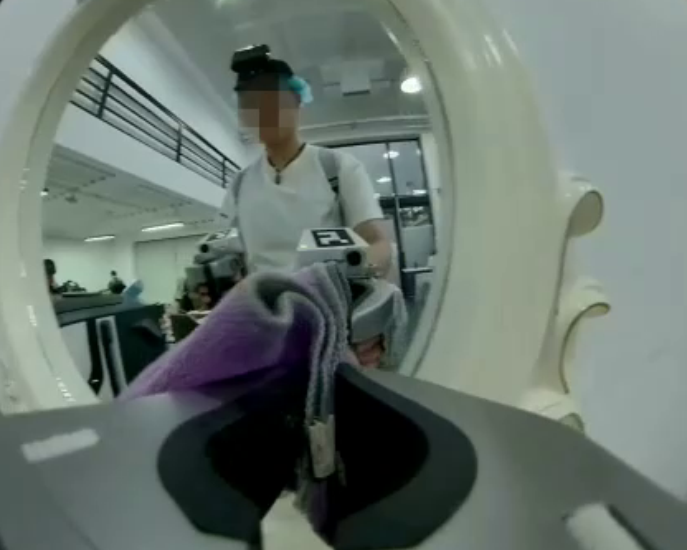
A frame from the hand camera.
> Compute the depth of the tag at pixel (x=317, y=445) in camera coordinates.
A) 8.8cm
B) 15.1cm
A)
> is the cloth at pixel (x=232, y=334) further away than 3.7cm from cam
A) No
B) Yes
B)
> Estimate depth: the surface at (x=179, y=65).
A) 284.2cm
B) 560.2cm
A)
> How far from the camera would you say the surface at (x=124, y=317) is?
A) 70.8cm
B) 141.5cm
A)
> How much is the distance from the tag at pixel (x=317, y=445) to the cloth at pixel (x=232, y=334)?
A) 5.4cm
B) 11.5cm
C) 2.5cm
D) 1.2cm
A)
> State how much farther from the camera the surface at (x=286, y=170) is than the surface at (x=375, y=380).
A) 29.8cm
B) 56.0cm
B)
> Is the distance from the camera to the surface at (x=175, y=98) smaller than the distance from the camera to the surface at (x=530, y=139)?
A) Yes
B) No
B)
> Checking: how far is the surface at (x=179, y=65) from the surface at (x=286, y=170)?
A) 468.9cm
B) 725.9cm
A)
